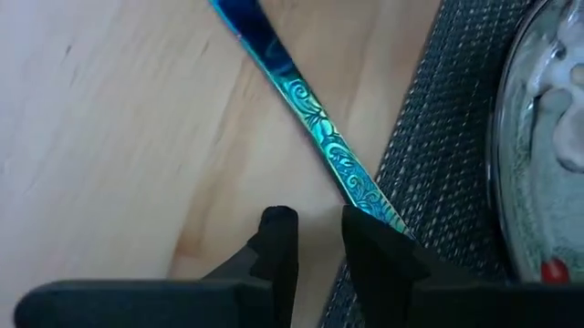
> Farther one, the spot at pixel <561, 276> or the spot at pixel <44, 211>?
The spot at pixel <561, 276>
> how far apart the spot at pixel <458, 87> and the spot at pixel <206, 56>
4.1 inches
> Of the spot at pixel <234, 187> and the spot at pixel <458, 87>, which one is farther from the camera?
The spot at pixel <458, 87>
